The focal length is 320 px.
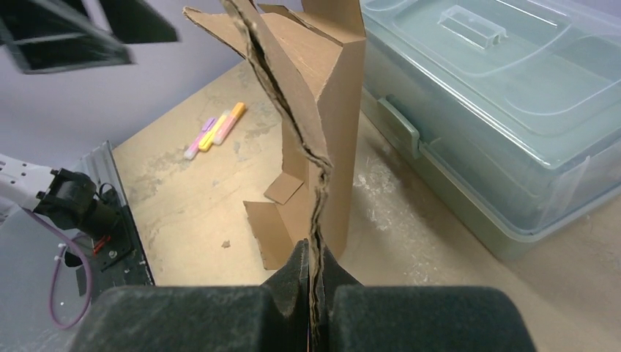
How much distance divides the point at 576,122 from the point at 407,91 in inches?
7.32

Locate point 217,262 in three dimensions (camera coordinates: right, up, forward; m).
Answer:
(-0.167, -0.138, 0.538)

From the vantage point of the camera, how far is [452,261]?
432mm

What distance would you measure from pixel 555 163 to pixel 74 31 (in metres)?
0.391

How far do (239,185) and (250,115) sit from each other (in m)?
0.195

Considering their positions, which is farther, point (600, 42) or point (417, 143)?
point (417, 143)

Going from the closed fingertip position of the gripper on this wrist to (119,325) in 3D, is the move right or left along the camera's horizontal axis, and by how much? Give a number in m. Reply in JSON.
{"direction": "left", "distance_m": 0.018}

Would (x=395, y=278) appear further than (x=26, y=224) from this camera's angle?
No

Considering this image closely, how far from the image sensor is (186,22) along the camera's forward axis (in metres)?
0.767

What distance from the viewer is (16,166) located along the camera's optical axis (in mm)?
502

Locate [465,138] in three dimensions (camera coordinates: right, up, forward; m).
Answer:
(0.163, 0.046, 0.348)

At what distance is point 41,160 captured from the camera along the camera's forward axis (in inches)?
30.47

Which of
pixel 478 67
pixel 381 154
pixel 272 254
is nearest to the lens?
pixel 478 67

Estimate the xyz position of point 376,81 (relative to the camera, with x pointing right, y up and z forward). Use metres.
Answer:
(0.092, 0.150, 0.482)

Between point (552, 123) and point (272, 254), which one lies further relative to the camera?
point (272, 254)

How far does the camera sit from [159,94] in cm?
82.8

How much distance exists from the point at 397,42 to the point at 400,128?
0.108 m

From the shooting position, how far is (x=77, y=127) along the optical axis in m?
0.775

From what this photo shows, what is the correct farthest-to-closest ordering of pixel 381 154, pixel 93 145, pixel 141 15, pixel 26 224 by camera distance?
pixel 93 145, pixel 26 224, pixel 381 154, pixel 141 15

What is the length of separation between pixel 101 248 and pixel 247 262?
1.055 ft

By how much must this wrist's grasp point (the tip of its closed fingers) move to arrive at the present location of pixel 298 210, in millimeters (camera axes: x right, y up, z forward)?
(-29, -25, 402)

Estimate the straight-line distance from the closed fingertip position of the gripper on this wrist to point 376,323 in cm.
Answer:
11.7

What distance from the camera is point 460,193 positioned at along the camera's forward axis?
392 millimetres

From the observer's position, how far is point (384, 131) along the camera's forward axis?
1.834 feet

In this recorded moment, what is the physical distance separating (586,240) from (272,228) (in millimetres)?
436

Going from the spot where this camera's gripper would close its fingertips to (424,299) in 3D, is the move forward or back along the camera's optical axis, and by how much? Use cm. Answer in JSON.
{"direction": "back", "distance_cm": 11.5}

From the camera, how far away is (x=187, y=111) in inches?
32.22
